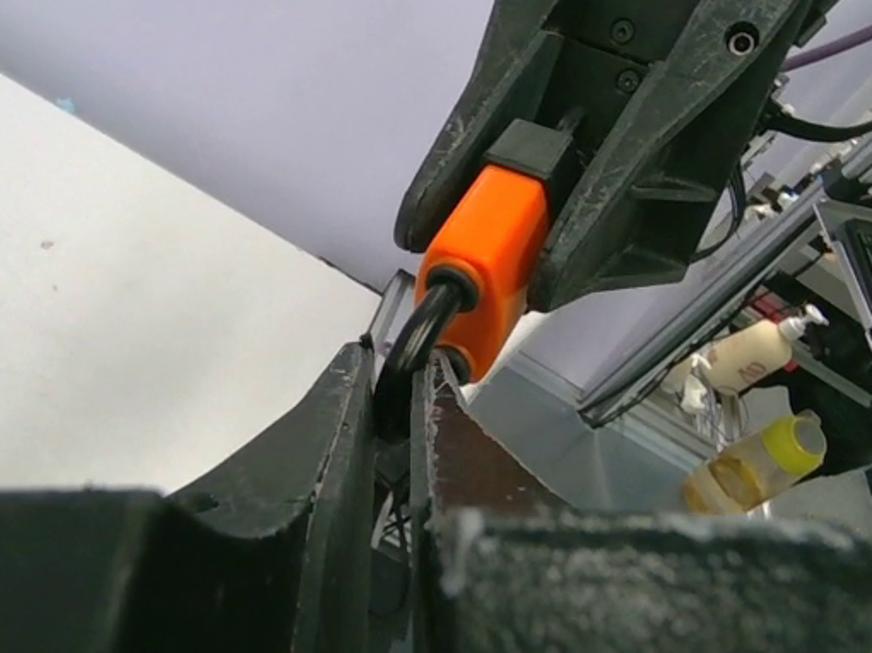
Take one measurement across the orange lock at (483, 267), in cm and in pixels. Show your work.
True span ≈ 2.1 cm
Opposite edges: (435, 238), (526, 293)
Apparent span = √((526 − 435)² + (293 − 238)²) = 106 px
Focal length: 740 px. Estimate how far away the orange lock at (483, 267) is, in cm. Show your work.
Distance = focal length × true span / apparent span = 740 × 2.1 / 106 = 14.7 cm
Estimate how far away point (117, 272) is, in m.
0.724
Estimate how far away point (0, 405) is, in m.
0.587
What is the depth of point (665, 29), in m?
0.190
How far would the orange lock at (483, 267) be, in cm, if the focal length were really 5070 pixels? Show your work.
Distance = focal length × true span / apparent span = 5070 × 2.1 / 106 = 100.4 cm
